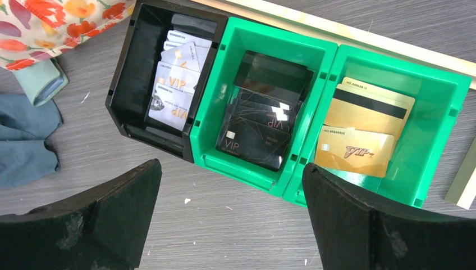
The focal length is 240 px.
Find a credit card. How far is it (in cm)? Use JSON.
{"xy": [354, 151], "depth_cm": 30.3}
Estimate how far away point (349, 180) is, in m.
0.31
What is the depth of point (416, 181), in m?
0.23
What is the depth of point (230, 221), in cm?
34.6
